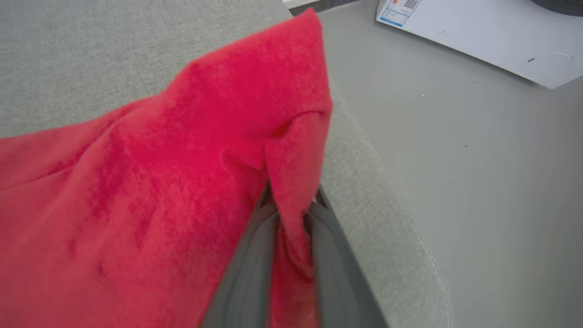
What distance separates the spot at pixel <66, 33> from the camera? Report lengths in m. 0.153 m
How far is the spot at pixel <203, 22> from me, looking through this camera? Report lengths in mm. 178 mm
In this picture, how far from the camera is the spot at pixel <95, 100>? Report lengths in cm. 14.1 cm
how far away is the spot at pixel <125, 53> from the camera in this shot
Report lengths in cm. 15.5 cm
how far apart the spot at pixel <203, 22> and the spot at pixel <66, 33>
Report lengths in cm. 9.8 cm
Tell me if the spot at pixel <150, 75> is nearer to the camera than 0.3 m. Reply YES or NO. YES
